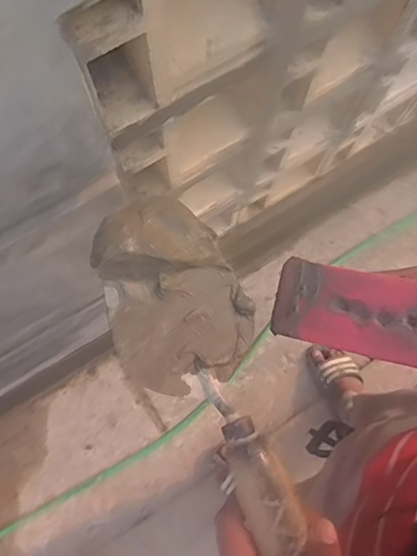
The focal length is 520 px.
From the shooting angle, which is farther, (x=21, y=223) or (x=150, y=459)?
(x=150, y=459)

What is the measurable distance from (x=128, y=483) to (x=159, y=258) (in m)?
1.284

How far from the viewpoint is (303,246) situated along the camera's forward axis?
1604mm

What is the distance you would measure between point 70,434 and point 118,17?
1307 mm

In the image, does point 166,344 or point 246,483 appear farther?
point 166,344

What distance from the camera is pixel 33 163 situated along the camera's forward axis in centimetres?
39.1

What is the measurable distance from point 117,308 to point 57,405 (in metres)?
1.220

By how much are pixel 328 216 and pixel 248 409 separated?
636mm

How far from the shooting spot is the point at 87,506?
147.2 cm

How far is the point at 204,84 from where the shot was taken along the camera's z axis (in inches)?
18.88

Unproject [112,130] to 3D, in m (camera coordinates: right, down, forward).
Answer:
(-0.085, -0.131, 0.466)

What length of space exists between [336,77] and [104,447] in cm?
116.4

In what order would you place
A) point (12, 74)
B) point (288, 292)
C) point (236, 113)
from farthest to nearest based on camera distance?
point (236, 113), point (288, 292), point (12, 74)

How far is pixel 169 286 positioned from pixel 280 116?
1.416 ft

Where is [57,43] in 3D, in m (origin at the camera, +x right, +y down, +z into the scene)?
(-0.085, -0.133, 0.297)

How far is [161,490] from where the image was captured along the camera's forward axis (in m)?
1.457

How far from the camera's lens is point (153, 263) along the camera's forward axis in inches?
13.49

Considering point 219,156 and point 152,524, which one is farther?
point 152,524

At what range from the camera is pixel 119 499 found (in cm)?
147.2

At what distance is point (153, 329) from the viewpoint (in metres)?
0.349

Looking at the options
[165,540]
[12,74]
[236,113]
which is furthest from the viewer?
[165,540]

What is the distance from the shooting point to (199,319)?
1.176ft

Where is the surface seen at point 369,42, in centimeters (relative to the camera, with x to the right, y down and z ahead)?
(20.3, -29.8, 65.6)
